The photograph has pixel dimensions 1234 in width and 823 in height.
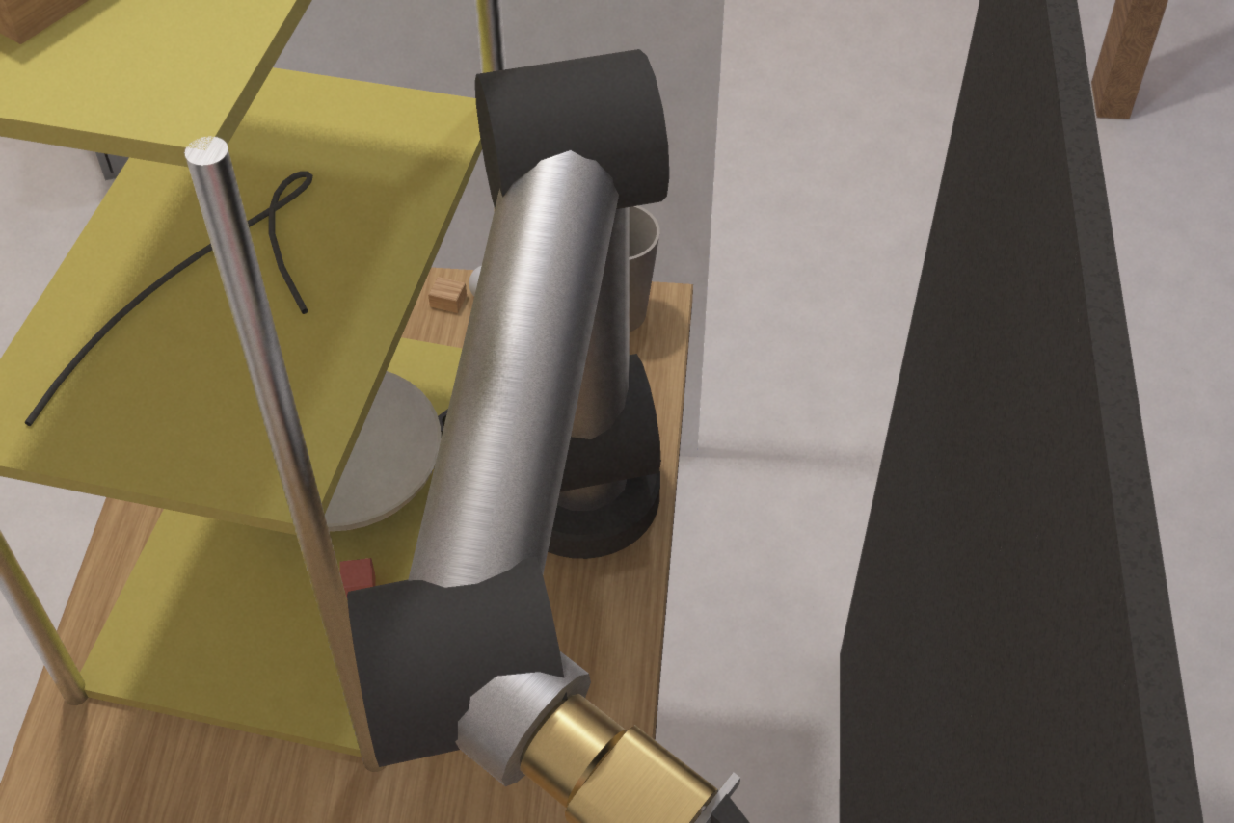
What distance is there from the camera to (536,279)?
97.7 centimetres

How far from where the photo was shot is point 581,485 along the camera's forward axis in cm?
129.1

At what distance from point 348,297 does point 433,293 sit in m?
0.424

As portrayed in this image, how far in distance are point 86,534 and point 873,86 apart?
1599 millimetres

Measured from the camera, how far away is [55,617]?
215.3 centimetres

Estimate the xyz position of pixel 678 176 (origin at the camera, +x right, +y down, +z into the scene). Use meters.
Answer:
(0.075, -0.287, 1.889)

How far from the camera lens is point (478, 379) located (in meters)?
0.956

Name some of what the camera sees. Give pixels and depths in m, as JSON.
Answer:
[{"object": "block", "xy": [447, 295], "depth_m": 1.521}]

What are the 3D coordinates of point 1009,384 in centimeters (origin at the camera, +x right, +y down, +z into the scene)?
(26.2, -1.8, 103.1)

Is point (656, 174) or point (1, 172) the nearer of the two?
point (656, 174)

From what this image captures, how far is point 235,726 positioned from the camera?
124.2 cm

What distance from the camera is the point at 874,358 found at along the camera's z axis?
96.25 inches

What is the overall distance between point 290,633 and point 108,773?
0.178 metres

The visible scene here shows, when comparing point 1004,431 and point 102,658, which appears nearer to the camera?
point 1004,431

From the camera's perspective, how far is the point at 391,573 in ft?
4.346

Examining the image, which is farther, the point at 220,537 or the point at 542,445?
the point at 220,537

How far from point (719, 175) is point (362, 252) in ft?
5.425

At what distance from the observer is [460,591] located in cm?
89.5
